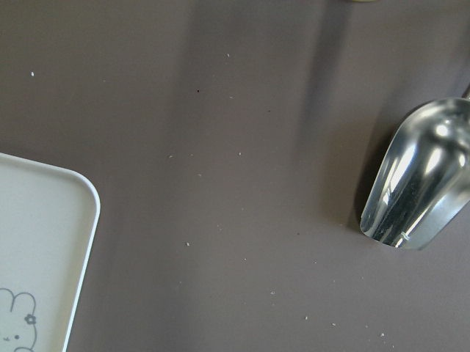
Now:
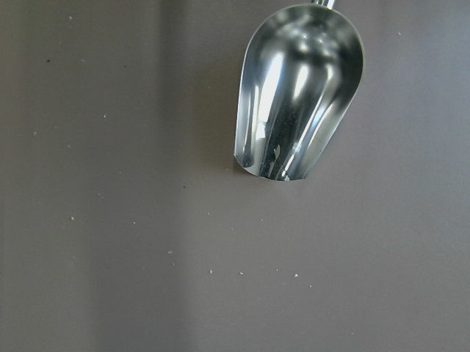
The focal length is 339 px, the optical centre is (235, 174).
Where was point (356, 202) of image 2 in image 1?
[448, 276]
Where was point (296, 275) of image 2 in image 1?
[382, 334]
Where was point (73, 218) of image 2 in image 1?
[188, 244]
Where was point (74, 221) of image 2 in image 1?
[189, 247]
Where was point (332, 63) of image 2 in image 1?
[465, 153]
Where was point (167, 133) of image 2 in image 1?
[294, 181]
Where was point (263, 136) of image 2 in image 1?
[386, 203]
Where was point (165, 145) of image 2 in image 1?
[290, 191]
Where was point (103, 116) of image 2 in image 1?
[239, 153]
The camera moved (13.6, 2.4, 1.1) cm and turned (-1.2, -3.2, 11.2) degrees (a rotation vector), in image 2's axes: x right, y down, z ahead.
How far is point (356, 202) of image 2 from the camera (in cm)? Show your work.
Match in image 1: (448, 276)
Lens distortion: small
With the camera's turn undone = (448, 276) rotated by (1.2, 3.2, -11.2) degrees = (490, 226)
Disparity in x = 490 - 356 = 134 px
Pixels from centre = 490 - 235 = 255 px
Depth = (focal length × move right - pixels from centre × move ahead) / disparity = (339 × 13.6 - 255 × 1.1) / 134 = (4610.4 - 280.5) / 134 = 4329.9 / 134 = 32.3 cm
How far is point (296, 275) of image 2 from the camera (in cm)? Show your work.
Match in image 1: (382, 334)
Lens distortion: small
With the camera's turn undone = (382, 334) rotated by (1.2, 3.2, -11.2) degrees = (432, 296)
Disparity in x = 432 - 296 = 136 px
Pixels from centre = 432 - 235 = 197 px
Depth = (focal length × move right - pixels from centre × move ahead) / disparity = (339 × 13.6 - 197 × 1.1) / 136 = (4610.4 - 216.7) / 136 = 4393.7 / 136 = 32.3 cm
